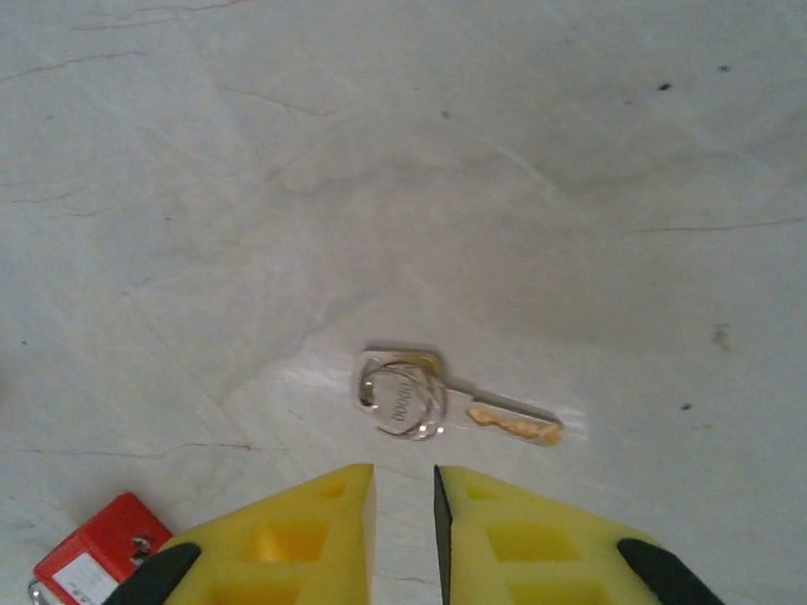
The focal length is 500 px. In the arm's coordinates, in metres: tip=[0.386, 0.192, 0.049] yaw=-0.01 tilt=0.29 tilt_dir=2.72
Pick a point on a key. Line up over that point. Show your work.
Key: pixel (407, 393)
Going straight down, the gripper lands at: (441, 397)
Offset right in the image ≈ -0.009 m
Offset up in the image ≈ 0.000 m
Image right, in the arm's axes = (cos(yaw), sin(yaw)) = (cos(-0.01), sin(-0.01)) = (1.000, -0.010)
Image up, in the arm's axes = (-sin(yaw), cos(yaw)) = (0.010, 1.000)
Move = offset right × image right + offset up × image up = -0.009 × (1.000, -0.010) + 0.000 × (0.010, 1.000) = (-0.009, 0.000) m
Target = tip + move = (0.386, 0.192) + (-0.009, 0.000) = (0.377, 0.192) m
Distance to move = √((-0.009)² + 0.000²) = 0.009 m
Lined up to begin with (within 0.02 m)? 0.009 < 0.02, so yes
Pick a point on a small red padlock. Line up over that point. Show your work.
Small red padlock: pixel (98, 555)
Going straight down, the gripper lands at: (441, 397)
Offset right in the image ≈ -0.112 m
Offset up in the image ≈ -0.067 m
Image right, in the arm's axes = (cos(yaw), sin(yaw)) = (cos(-0.01), sin(-0.01)) = (1.000, -0.010)
Image up, in the arm's axes = (-sin(yaw), cos(yaw)) = (0.010, 1.000)
Move = offset right × image right + offset up × image up = -0.112 × (1.000, -0.010) + (-0.067) × (0.010, 1.000) = (-0.113, -0.066) m
Target = tip + move = (0.386, 0.192) + (-0.113, -0.066) = (0.273, 0.126) m
Distance to move = √((-0.113)² + (-0.066)²) = 0.131 m
Lined up to begin with (within 0.02 m)? 0.131 ≥ 0.02, so no
